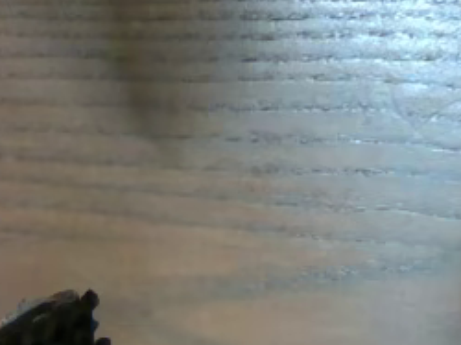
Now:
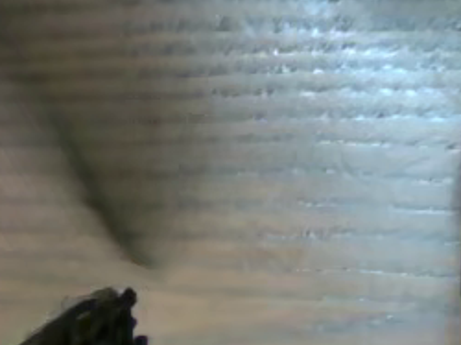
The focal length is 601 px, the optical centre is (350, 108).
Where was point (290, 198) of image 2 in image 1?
[344, 135]
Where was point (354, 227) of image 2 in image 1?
[395, 166]
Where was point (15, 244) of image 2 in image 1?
[104, 177]
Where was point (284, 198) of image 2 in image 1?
[339, 135]
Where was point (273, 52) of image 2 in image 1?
[347, 0]
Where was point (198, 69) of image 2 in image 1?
[286, 13]
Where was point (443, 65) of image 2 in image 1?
out of view
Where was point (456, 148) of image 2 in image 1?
out of view
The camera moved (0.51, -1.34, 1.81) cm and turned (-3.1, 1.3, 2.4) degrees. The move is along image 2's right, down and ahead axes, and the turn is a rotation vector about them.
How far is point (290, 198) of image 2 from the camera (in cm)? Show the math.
Same point in image 1: (344, 135)
Lens distortion: small
Corrected for the turn = (344, 135) rotated by (3.1, -1.3, -2.4) degrees = (331, 103)
Parallax in y = 103 - 198 = -95 px
Pixels from centre = 103 - 108 = -5 px
Depth = (focal length × move down - pixels from centre × move ahead) / parallax = (601 × (-1.34) - (-5) × 1.81) / (-95) = (-805.34 - (-9.05)) / (-95) = -796.29 / (-95) = 8.4 cm
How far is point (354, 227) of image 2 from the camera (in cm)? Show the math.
Same point in image 1: (395, 166)
Lens distortion: small
Corrected for the turn = (395, 166) rotated by (3.1, -1.3, -2.4) degrees = (383, 132)
Parallax in y = 132 - 227 = -95 px
Pixels from centre = 132 - 108 = 24 px
Depth = (focal length × move down - pixels from centre × move ahead) / parallax = (601 × (-1.34) - 24 × 1.81) / (-95) = (-805.34 - 43.44) / (-95) = -848.78 / (-95) = 8.9 cm
